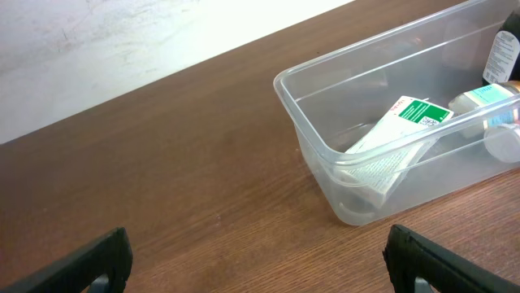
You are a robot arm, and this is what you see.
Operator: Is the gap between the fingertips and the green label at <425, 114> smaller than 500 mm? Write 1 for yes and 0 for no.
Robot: 1
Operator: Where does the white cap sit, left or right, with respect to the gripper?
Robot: Right.
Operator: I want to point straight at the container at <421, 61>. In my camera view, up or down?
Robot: Up.
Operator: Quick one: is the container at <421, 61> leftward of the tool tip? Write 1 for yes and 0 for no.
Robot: 0
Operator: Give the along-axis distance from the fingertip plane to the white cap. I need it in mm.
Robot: 101 mm.
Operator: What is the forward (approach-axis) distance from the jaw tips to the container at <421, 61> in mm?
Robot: 220 mm.
